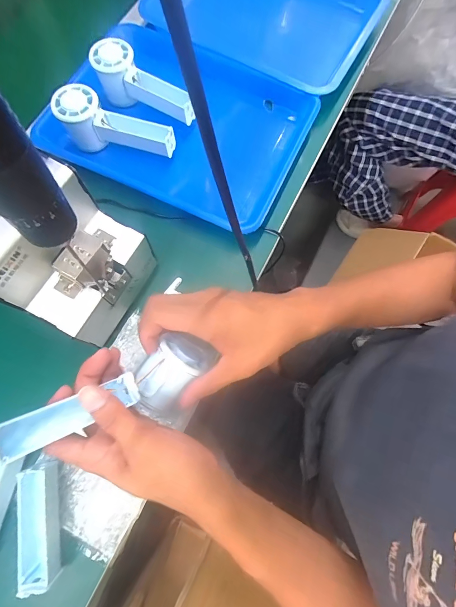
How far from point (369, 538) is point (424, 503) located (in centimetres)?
6.3

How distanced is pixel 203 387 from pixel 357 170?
87.9 cm

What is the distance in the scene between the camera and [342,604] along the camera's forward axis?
0.260m

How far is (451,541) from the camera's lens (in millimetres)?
186

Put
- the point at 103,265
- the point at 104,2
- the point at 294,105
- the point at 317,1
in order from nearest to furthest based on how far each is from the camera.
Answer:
the point at 103,265 < the point at 294,105 < the point at 317,1 < the point at 104,2

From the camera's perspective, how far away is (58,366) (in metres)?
0.420

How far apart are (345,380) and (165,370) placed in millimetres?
279

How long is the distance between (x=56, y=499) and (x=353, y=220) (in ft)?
4.034

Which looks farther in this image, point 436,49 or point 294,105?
point 436,49

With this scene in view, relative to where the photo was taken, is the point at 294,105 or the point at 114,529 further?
the point at 294,105

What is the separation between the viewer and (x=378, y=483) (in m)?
0.256

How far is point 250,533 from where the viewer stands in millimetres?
252

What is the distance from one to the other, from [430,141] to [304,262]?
1.710ft

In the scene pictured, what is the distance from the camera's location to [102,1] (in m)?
1.270

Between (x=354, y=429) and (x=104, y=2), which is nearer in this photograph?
(x=354, y=429)

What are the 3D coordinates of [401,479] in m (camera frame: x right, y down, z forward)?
(0.133, 0.135, 0.238)

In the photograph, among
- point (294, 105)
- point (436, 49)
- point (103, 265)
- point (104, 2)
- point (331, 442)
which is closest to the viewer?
point (103, 265)

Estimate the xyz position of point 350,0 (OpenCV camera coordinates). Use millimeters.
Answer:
(202, -502, 517)

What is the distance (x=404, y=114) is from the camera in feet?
2.455

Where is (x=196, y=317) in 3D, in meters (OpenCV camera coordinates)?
(-0.025, 0.011, 0.256)

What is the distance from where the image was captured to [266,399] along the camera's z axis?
50.9 cm

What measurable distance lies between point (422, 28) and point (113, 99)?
2.300ft

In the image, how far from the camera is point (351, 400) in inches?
15.46
